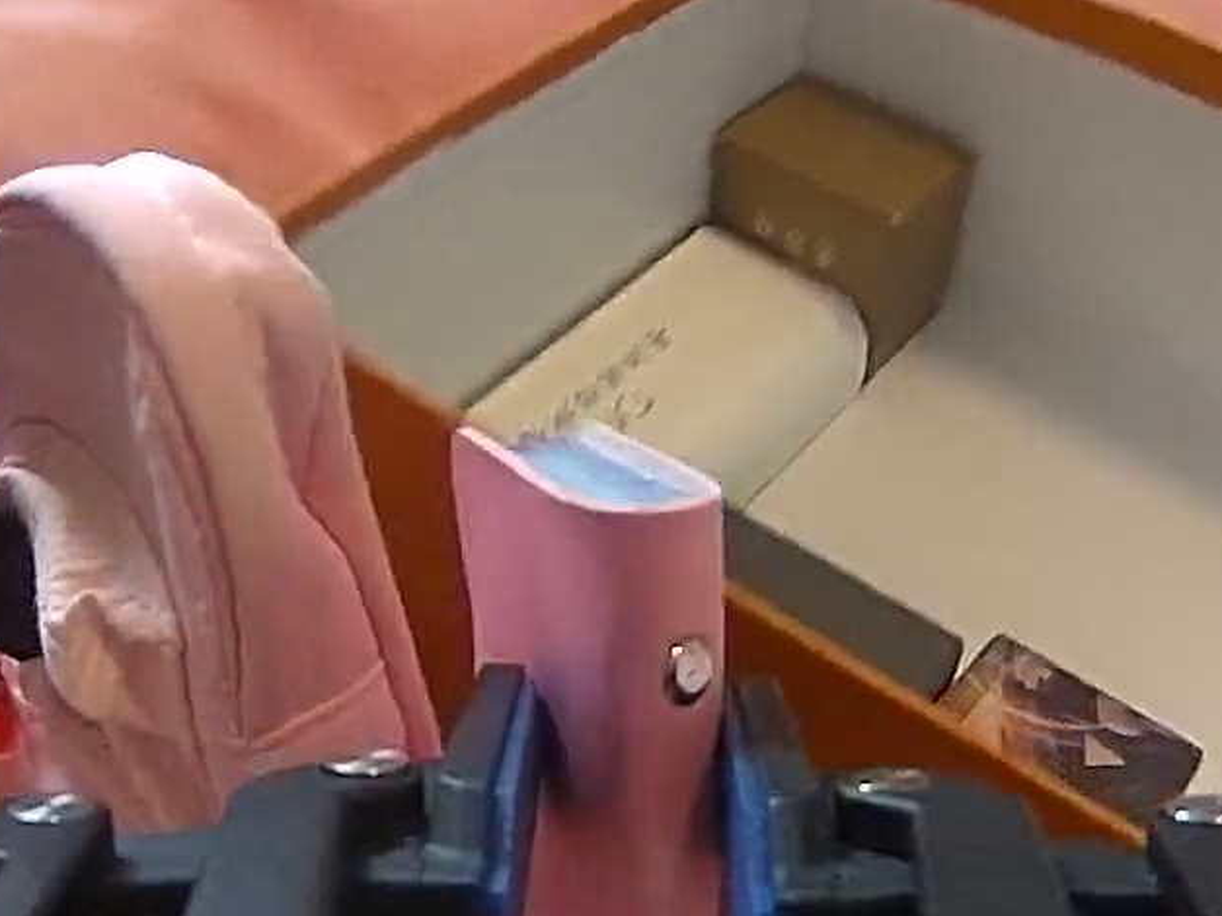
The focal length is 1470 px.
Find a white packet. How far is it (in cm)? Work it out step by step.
Pixel: (679, 394)
Endpoints: (609, 298), (759, 492)
Apparent size = √((759 − 609)² + (492 − 298)²) = 245 px
Actual size ≈ 6.5 cm
Distance from the camera = focal length × actual size / apparent size = 1470 × 6.5 / 245 = 39.0 cm
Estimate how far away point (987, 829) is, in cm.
9.0
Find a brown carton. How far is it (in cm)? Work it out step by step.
Pixel: (844, 199)
Endpoints: (747, 109), (947, 283)
Apparent size = √((947 − 747)² + (283 − 109)²) = 265 px
Actual size ≈ 7.5 cm
Distance from the camera = focal length × actual size / apparent size = 1470 × 7.5 / 265 = 41.6 cm
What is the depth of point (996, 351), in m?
0.417
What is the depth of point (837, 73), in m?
0.417
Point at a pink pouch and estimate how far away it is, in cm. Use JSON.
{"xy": [160, 414], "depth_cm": 15.8}
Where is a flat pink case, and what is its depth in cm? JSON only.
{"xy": [599, 706], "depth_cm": 12.7}
